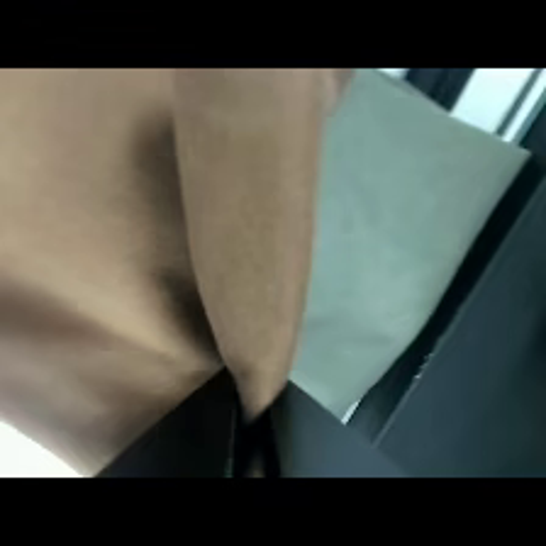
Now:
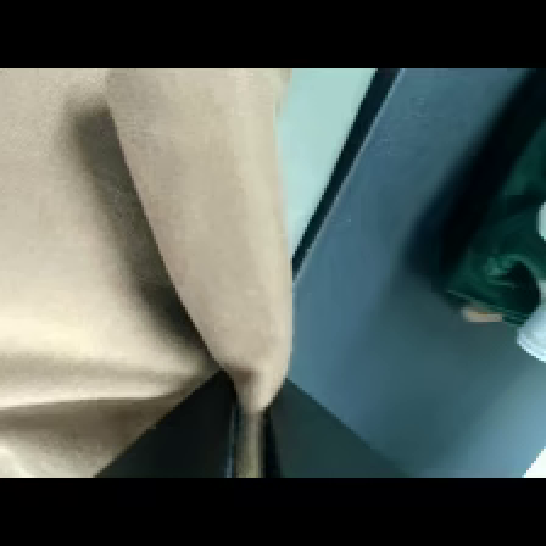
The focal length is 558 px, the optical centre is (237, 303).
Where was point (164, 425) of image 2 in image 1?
on the gripper
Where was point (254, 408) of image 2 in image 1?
moved
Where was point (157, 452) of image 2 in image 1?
on the gripper
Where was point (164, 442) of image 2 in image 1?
on the gripper
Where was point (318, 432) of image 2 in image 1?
on the gripper
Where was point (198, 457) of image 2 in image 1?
on the gripper
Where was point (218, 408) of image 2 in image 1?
on the gripper
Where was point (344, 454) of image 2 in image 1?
on the gripper
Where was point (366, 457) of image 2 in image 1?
on the gripper
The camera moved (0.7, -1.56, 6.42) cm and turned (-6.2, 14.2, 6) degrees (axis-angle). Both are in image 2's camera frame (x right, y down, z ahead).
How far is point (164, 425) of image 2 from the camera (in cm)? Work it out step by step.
Same point in image 1: it moves with the camera, so can't triangulate
Depth ≈ 11.9 cm
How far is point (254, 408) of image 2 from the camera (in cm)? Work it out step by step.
Same point in image 1: it moved, so can't triangulate
Depth ≈ 14.6 cm
